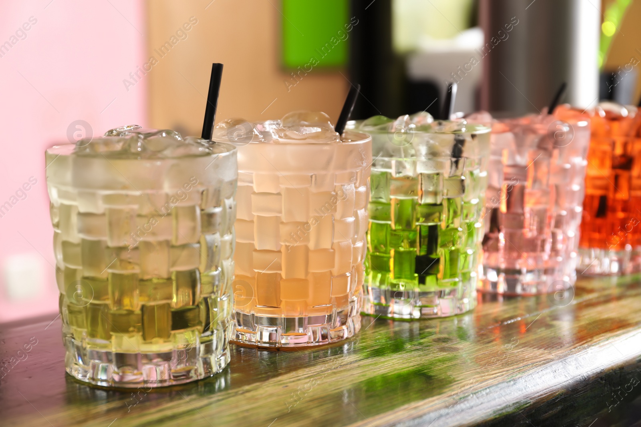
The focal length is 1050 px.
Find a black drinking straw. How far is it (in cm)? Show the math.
Position in the image: (212, 100)
Endpoints: (206, 139), (218, 63)
Apparent size = sqrt((218 - 206)^2 + (139 - 63)^2) = 77 px
Physical size: about 3.5 cm
Distance from the camera = focal length * physical size / apparent size = 1050 * 3.5 / 77 = 47.7 cm
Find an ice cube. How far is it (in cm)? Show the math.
Position in the image: (306, 128)
Endpoints: (274, 127), (338, 134)
Apparent size = sqrt((338 - 274)^2 + (134 - 127)^2) = 64 px
Physical size: about 3.0 cm
Distance from the camera = focal length * physical size / apparent size = 1050 * 3.0 / 64 = 49.2 cm
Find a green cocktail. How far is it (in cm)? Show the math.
Position in the image: (425, 216)
Endpoints: (415, 318), (431, 116)
Apparent size = sqrt((431 - 415)^2 + (318 - 116)^2) = 203 px
Physical size: about 10.5 cm
Distance from the camera = focal length * physical size / apparent size = 1050 * 10.5 / 203 = 54.3 cm
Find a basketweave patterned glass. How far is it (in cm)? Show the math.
Position in the image: (144, 255)
Endpoints: (138, 126), (148, 385)
Apparent size = sqrt((148 - 138)^2 + (385 - 126)^2) = 259 px
Physical size: about 11.0 cm
Distance from the camera = focal length * physical size / apparent size = 1050 * 11.0 / 259 = 44.6 cm
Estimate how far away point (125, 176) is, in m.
0.433
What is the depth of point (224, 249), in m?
0.465
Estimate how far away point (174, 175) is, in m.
0.438
